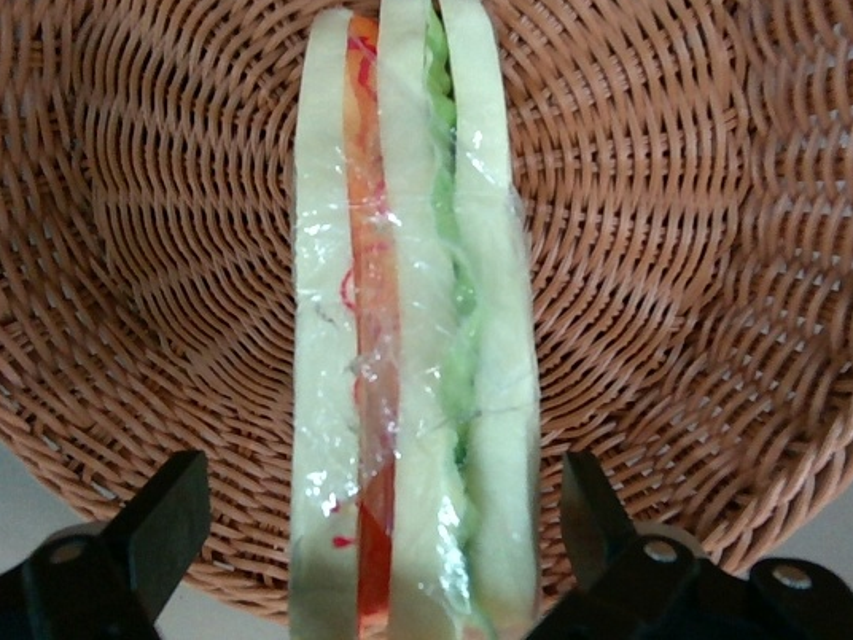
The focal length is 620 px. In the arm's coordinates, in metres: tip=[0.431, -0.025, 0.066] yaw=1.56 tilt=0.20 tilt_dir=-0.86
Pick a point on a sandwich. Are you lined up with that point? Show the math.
Sandwich: pixel (408, 338)
Where the gripper would land: (422, 372)
Error right in the picture ≈ 0.011 m (as if seen from straight overhead; perspective puts the point's pixel left of the landing spot)
Error up in the picture ≈ 0.050 m
Picture right, in the arm's axes = (cos(yaw), sin(yaw)) = (cos(1.56), sin(1.56)) = (0.011, 1.000)
Picture up, in the arm's axes = (-sin(yaw), cos(yaw)) = (-1.000, 0.011)
Move = error right × picture right + error up × picture up = 0.011 × (0.011, 1.000) + 0.050 × (-1.000, 0.011) = (-0.050, 0.012) m
Goal = tip + move = (0.431, -0.025) + (-0.050, 0.012) = (0.381, -0.013) m
Distance to move = √((-0.050)² + 0.012²) = 0.051 m
Lined up (within 0.02 m)? 0.051 ≥ 0.02, so no
